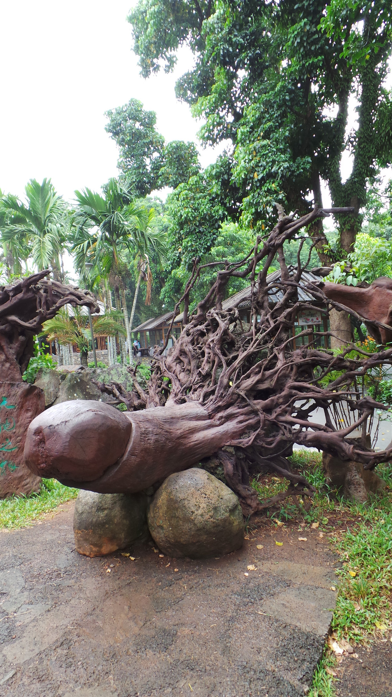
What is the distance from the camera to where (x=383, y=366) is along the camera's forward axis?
7.41m

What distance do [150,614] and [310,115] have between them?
11457mm

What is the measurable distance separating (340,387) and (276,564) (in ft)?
7.28

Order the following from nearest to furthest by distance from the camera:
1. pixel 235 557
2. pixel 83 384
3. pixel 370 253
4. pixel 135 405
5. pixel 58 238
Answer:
pixel 235 557
pixel 370 253
pixel 135 405
pixel 83 384
pixel 58 238

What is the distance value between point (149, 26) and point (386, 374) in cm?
1402

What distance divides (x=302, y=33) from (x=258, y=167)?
2.92 m

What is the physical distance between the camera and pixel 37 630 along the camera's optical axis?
250 cm

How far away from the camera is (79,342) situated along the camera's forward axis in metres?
12.9

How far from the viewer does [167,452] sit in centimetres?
333

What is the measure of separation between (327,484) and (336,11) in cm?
720

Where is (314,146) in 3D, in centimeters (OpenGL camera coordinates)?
(328, 560, -1064)

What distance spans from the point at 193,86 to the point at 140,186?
535cm

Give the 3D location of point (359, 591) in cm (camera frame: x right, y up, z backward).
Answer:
(116, -171, -270)

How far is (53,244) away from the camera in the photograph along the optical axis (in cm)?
1536

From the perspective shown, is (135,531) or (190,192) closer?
(135,531)

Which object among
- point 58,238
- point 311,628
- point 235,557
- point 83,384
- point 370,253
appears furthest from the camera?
point 58,238

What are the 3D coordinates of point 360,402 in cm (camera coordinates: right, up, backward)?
(167, -55, -388)

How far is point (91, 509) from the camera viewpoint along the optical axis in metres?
3.38

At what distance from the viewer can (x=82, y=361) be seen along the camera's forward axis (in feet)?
45.1

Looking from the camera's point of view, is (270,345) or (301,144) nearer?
(270,345)

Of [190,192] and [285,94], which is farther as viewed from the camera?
[190,192]

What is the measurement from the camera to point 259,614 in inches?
99.8

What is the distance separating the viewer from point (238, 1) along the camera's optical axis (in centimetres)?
960
